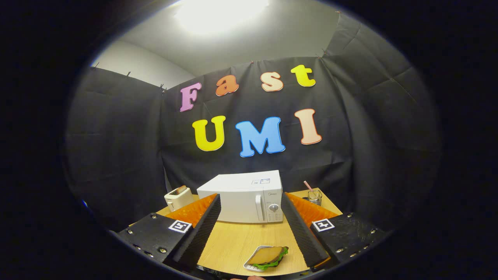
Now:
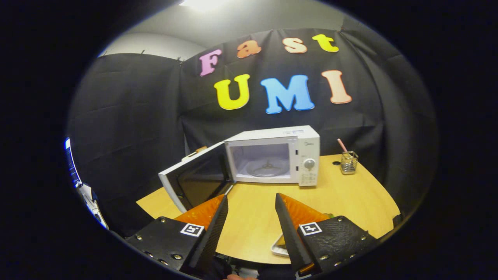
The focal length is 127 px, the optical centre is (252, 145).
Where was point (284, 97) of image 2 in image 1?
[257, 140]
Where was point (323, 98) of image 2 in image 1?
[294, 140]
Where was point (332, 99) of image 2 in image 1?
[302, 141]
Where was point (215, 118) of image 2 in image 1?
[193, 156]
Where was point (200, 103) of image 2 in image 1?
[179, 141]
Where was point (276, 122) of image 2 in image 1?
[248, 165]
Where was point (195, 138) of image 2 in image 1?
[174, 173]
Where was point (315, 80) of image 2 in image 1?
[288, 121]
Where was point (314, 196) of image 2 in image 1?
[280, 229]
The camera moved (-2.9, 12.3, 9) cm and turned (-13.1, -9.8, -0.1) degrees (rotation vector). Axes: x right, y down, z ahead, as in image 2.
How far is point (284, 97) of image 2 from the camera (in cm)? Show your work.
Same point in image 1: (257, 140)
Lens distortion: too large to triangulate
Depth ≈ 80.5 cm
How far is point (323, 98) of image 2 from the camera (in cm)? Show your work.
Same point in image 1: (294, 140)
Lens distortion: too large to triangulate
Depth ≈ 70.9 cm
